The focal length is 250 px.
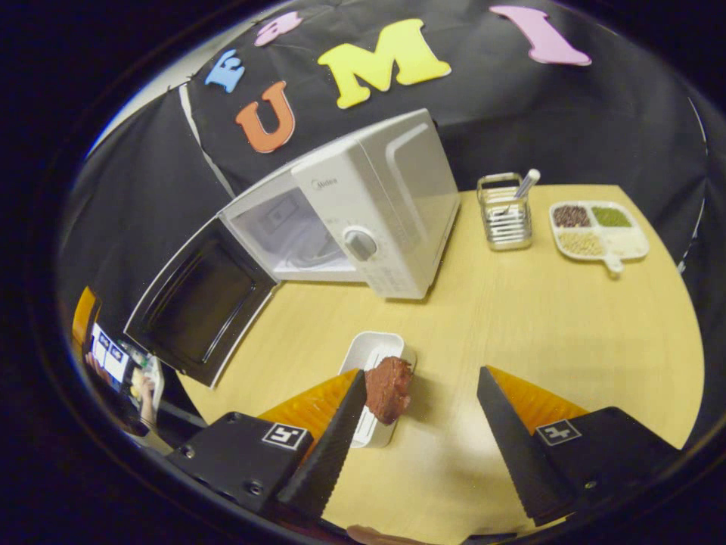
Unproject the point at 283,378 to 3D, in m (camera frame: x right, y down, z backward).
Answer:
(-0.142, 0.199, -0.359)

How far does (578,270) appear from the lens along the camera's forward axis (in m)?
0.241

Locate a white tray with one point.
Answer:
[375, 356]

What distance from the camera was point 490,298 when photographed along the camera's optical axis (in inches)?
11.66

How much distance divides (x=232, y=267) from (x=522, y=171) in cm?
77.4

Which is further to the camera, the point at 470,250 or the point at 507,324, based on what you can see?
the point at 470,250

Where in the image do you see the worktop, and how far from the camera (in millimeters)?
(566, 325), 205 millimeters

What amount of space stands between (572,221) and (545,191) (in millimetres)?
170

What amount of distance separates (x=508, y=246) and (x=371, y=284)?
0.225 meters

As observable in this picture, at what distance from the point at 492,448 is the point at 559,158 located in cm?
69.6

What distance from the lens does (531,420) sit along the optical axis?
63 mm

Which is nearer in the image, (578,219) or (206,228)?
(578,219)

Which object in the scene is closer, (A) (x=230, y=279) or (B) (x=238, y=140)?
(A) (x=230, y=279)

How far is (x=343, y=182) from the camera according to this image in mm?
226

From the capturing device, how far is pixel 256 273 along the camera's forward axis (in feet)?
1.821

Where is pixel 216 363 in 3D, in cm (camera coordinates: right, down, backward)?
(-35.9, 23.2, -45.6)

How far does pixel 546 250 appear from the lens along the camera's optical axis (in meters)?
0.298

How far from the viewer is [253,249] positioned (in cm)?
53.6

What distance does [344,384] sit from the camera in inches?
4.82
